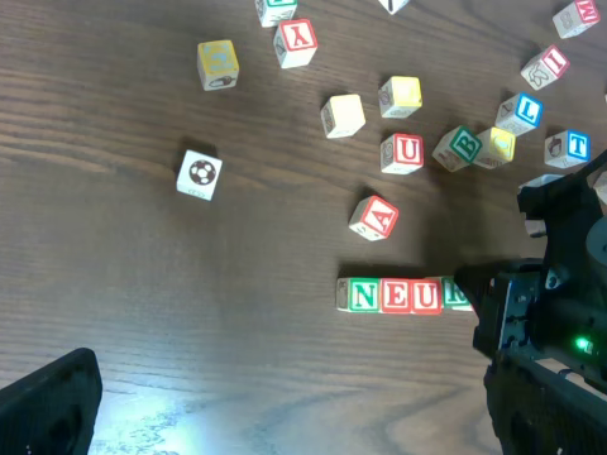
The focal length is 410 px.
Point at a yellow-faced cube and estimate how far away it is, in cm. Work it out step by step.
Position in the image: (218, 63)
Edge pixels: (199, 68), (236, 62)
Apparent span = sqrt((236 - 199)^2 + (68 - 62)^2) = 37 px
Actual span: about 3.3 cm
Depth = focal length * actual span / apparent span = 410 * 3.3 / 37 = 36.6 cm
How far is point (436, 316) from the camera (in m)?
0.41
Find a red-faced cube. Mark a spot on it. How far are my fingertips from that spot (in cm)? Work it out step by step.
Where the fingertips would meet: at (286, 373), depth: about 9.5 cm
Red-faced cube: at (404, 145), depth: about 38.9 cm
Ahead = object depth - fingertip depth = 38.9 - 9.5 = 29.4 cm
Right of the fingertips: about 10.9 cm
Down from the fingertips: about -11.2 cm
Distance = sqrt(ahead^2 + right^2 + down^2) = sqrt(29.4^2 + 10.9^2 + (-11.2)^2) = 33.3 cm
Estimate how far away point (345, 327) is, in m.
0.38
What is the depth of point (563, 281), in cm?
27.2
